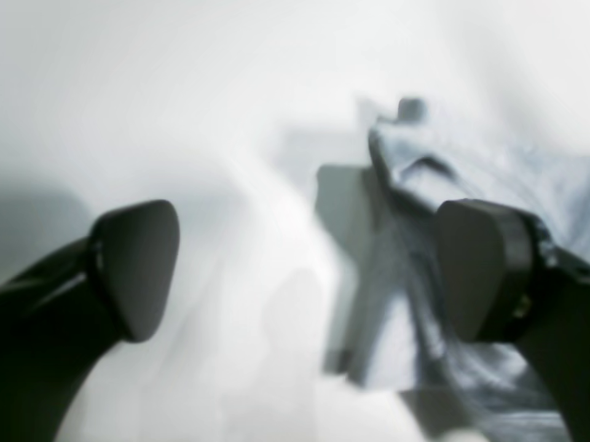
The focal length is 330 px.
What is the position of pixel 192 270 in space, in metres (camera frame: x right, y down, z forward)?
(-0.052, 0.025, 0.174)

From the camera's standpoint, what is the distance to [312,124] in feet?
0.652

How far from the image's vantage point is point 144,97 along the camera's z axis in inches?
7.27

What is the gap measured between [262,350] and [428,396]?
9.8 centimetres

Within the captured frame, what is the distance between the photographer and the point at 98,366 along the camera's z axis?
0.161 m

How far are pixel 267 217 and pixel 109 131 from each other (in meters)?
0.093

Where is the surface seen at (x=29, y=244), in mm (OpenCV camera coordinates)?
(-127, 11, 165)

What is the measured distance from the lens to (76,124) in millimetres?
177

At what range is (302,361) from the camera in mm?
175

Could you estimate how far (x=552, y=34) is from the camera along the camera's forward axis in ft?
0.793

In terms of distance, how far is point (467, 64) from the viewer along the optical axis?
0.734 ft

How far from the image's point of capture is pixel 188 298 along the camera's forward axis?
0.562 feet

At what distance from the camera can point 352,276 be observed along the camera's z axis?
187 mm

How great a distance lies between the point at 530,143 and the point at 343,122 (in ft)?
0.443

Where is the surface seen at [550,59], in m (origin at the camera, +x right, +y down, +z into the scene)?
(0.190, -0.120, 0.238)

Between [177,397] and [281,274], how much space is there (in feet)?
0.254

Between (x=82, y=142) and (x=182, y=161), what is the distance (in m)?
0.050

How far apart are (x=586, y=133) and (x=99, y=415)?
13.80 inches
